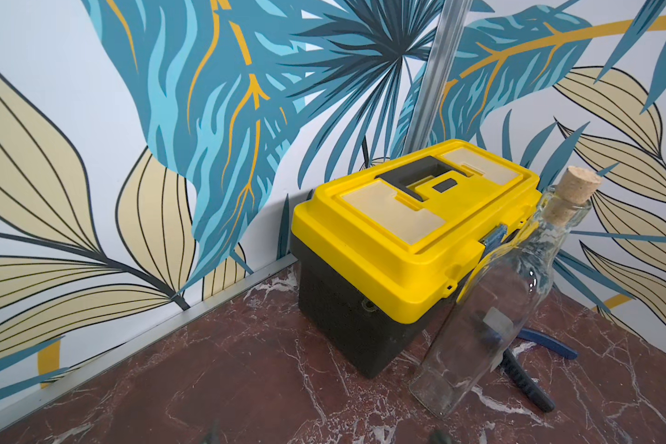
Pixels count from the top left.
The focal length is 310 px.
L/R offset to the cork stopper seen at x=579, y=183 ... right by 0.171 metres
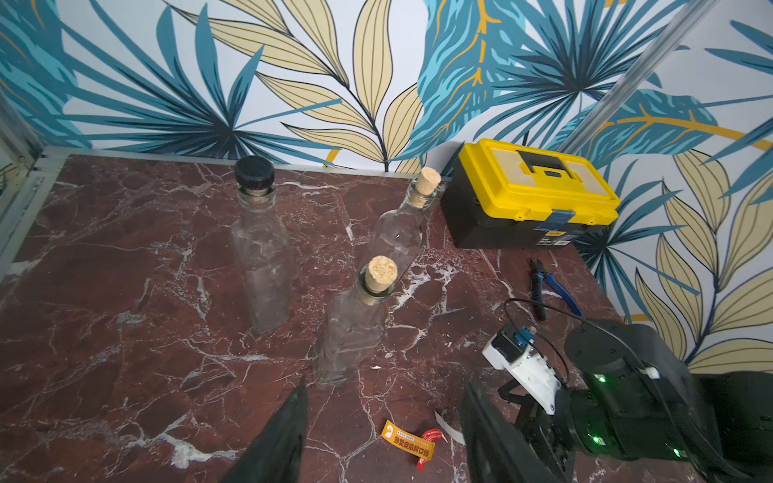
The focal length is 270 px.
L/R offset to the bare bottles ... left by 0.121 metres
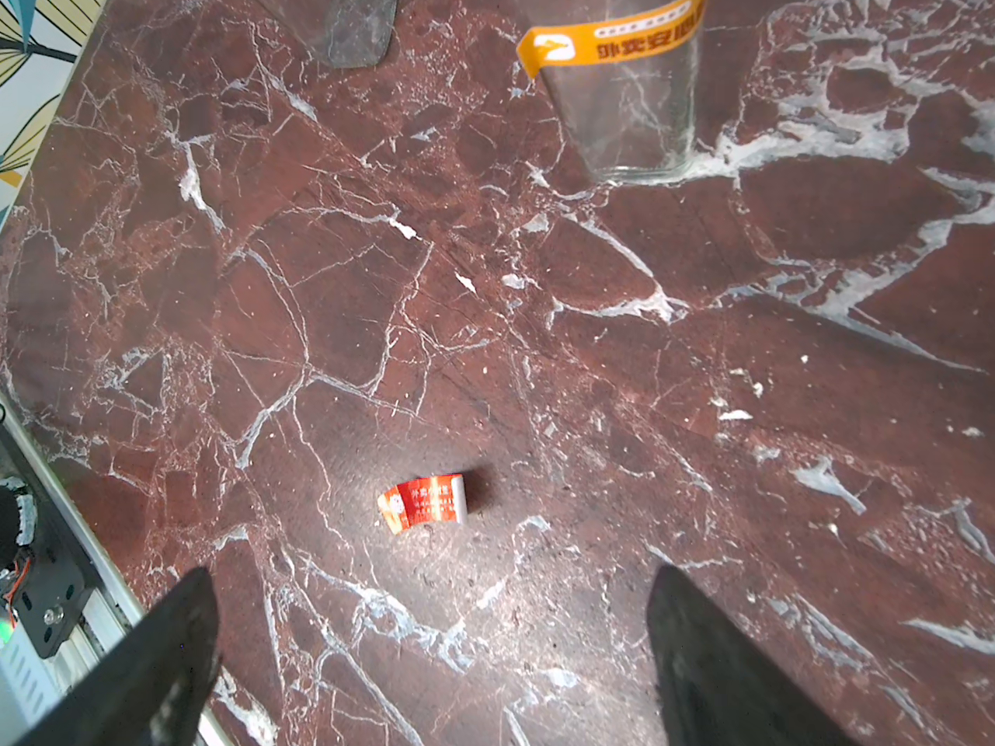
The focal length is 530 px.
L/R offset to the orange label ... right by 0.057 metres
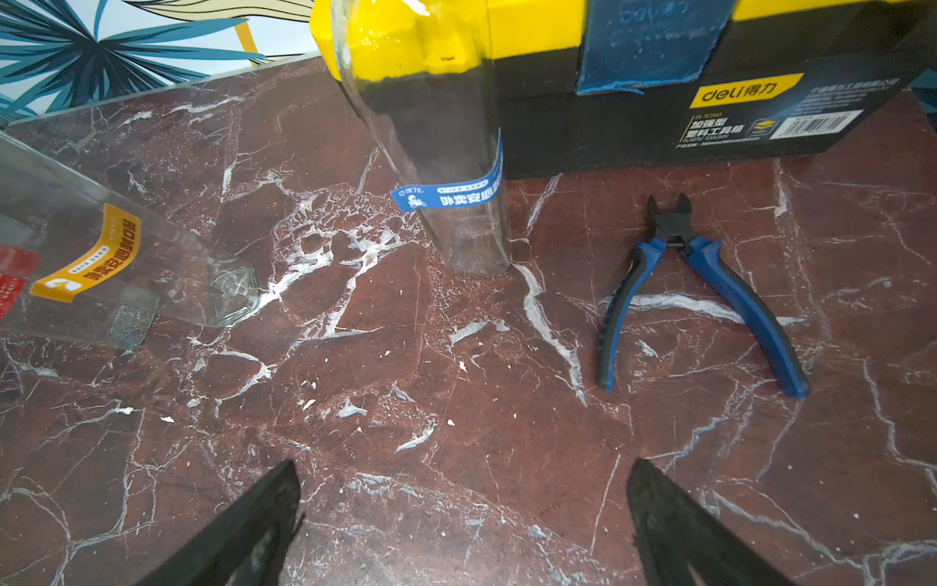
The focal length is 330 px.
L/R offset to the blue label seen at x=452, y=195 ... left by 0.006 metres
